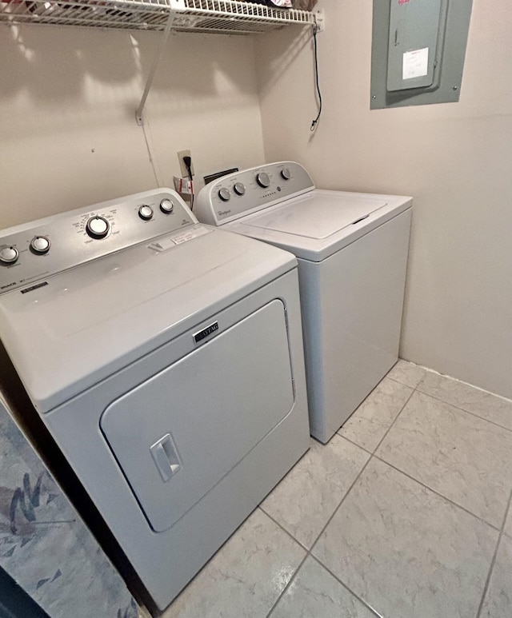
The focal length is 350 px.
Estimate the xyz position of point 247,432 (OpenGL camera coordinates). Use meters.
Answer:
(-0.03, -0.39, -1.11)

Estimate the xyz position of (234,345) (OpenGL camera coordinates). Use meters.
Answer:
(-0.06, -0.10, -0.96)

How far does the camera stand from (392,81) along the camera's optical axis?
1.32 meters

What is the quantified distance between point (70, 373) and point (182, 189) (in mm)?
1148

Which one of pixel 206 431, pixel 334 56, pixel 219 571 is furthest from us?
pixel 334 56

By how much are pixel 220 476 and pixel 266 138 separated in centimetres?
168

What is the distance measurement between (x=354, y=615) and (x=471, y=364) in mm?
1141

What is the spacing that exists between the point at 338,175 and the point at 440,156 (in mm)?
460

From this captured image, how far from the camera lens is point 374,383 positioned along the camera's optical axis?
5.64ft

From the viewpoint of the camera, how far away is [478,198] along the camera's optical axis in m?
1.32

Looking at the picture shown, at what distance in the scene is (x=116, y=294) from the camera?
936 mm

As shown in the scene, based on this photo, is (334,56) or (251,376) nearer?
(251,376)

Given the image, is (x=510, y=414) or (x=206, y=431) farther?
(x=510, y=414)

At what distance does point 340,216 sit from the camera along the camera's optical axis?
4.36 ft

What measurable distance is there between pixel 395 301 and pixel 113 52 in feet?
5.00

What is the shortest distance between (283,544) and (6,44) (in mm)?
1872

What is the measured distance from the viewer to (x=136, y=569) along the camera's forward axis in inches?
37.3

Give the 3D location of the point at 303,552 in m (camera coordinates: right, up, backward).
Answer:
(0.16, -0.82, -1.18)

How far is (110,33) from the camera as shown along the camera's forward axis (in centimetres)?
129

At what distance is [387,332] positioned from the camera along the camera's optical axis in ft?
5.44

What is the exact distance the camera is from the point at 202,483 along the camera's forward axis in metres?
1.02

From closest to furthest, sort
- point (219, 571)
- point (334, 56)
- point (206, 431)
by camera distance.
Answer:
point (206, 431) < point (219, 571) < point (334, 56)

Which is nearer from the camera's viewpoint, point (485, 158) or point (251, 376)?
point (251, 376)
